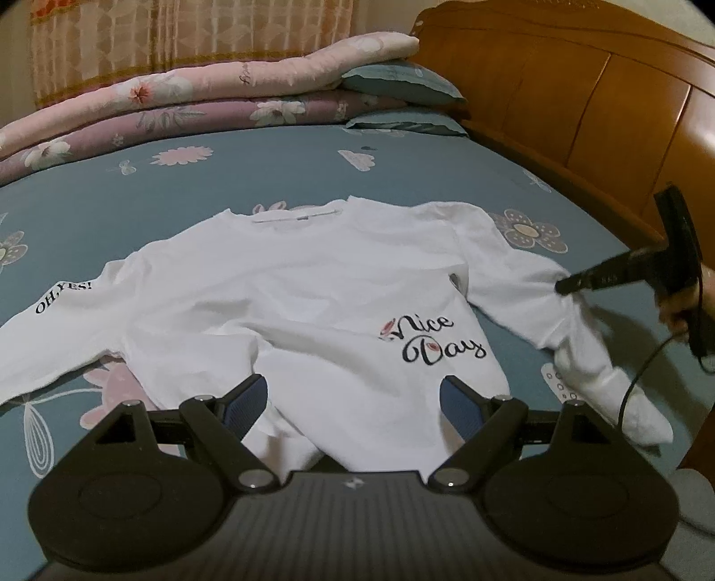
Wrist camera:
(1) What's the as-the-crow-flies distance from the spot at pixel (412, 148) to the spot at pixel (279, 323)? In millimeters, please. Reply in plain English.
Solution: The 3D distance between the spot at pixel (412, 148) and the spot at pixel (279, 323) comes to 714 millimeters.
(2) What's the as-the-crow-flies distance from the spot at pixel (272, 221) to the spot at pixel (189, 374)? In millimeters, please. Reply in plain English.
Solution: The 3D distance between the spot at pixel (272, 221) and the spot at pixel (189, 374) comes to 261 millimeters.
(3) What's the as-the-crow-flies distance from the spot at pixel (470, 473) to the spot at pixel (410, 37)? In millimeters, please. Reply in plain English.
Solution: The 3D distance between the spot at pixel (470, 473) and the spot at pixel (410, 37) comes to 1148 millimeters.
